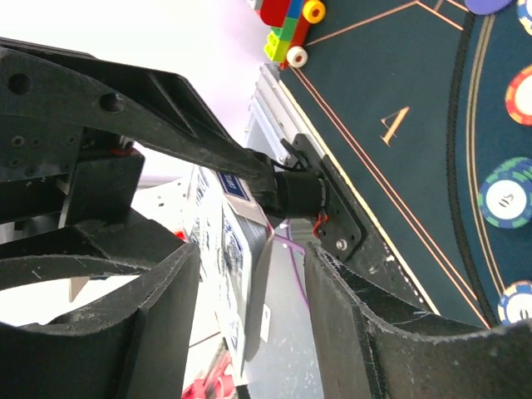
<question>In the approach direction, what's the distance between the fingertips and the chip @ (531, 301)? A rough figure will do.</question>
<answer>3 cm</answer>
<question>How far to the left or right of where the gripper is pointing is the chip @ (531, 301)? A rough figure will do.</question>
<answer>Right by 19 cm</answer>
